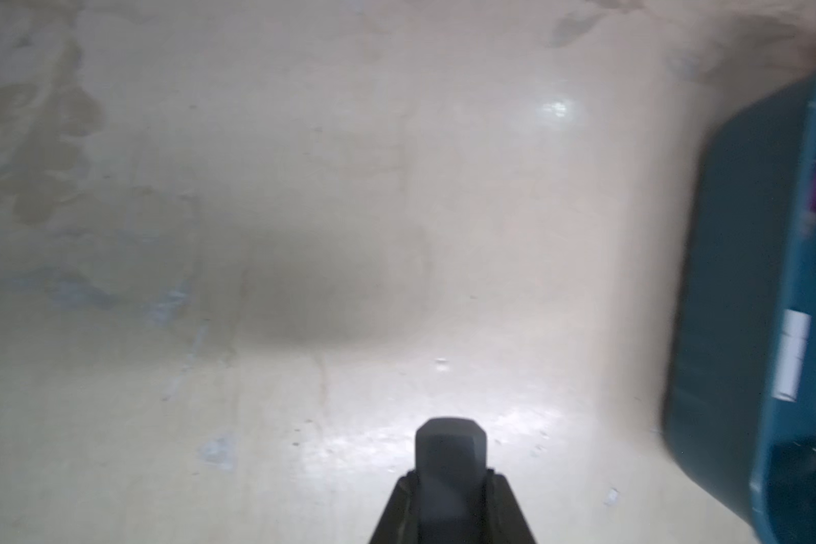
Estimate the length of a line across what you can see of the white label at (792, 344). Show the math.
Actual span ≈ 5.8 cm
Endpoints: (782, 400), (798, 312)
Span in pixels = √((798 − 782)² + (400 − 312)²) = 89 px
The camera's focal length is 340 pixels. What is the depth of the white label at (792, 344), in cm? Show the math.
Distance = focal length × actual span ÷ span in pixels = 340 × 5.8 ÷ 89 = 22.2 cm
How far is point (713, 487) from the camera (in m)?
0.184
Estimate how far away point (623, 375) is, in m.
0.211
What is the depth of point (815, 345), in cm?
24.3
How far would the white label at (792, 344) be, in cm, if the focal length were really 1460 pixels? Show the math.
Distance = focal length × actual span ÷ span in pixels = 1460 × 5.8 ÷ 89 = 95.1 cm
